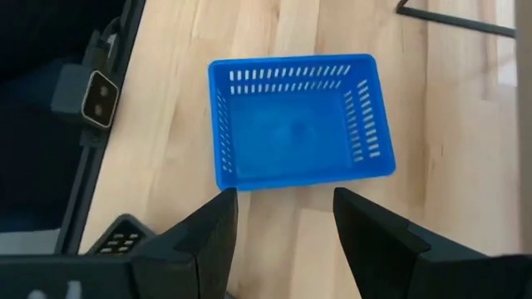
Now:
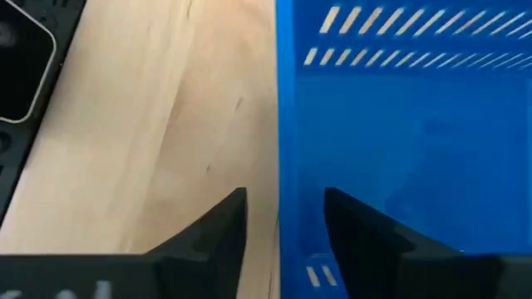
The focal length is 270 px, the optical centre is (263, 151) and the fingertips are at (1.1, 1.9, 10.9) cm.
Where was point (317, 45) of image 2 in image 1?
[232, 85]
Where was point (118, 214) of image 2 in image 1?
[151, 167]
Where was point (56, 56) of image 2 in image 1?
[116, 97]
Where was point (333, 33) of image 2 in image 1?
[236, 80]
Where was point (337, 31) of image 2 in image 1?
[236, 79]
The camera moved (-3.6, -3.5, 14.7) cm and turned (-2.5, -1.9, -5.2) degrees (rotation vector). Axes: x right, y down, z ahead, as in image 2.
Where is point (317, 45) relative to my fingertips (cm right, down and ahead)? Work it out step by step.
Match in image 1: (232, 85)
Lens distortion: small
Corrected for the turn = (232, 85) rotated by (2.5, 1.9, 5.2) degrees = (247, 70)
Shift in x = 247 − 317 = -70 px
Pixels from centre = 247 − 263 = -16 px
Depth = (focal length × move right − pixels from centre × move ahead) / shift = (270 × (-3.6) − (-16) × 14.7) / (-70) = (-972 − (-235.2)) / (-70) = -736.8 / (-70) = 10.5 cm
Right of the camera = (x − centre x) × depth / focal length = (317 − 263) × 10.5 / 270 = 2.1 cm
Down from the camera = (y − centre y) × depth / focal length = (45 − 151) × 10.5 / 270 = -4.1 cm
From the fingertips = (right, down, depth) − fingertips = (2.1, -4.1, 10.5) − (1.1, 1.9, 10.9) = (1.0, -6.0, -0.4) cm
If I closed now, would that point be between the fingertips? no
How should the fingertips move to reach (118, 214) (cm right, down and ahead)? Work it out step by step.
Match in image 1: (151, 167)
Lens distortion: small
Corrected for the turn = (151, 167) rotated by (2.5, 1.9, 5.2) degrees = (161, 145)
Shift in y = 145 − 214 = -69 px
Pixels from centre = 145 − 151 = -6 px
Depth = (focal length × move down − pixels from centre × move ahead) / shift = (270 × (-3.5) − (-6) × 14.7) / (-69) = (-945 − (-88.2)) / (-69) = -856.8 / (-69) = 12.4 cm
Right of the camera = (x − centre x) × depth / focal length = (118 − 263) × 12.4 / 270 = -6.7 cm
Down from the camera = (y − centre y) × depth / focal length = (214 − 151) × 12.4 / 270 = 2.9 cm
From the fingertips = (right, down, depth) − fingertips = (-6.7, 2.9, 12.4) − (1.1, 1.9, 10.9) = (-7.8, 1.0, 1.5) cm
If I closed now, would that point be between the fingertips? no
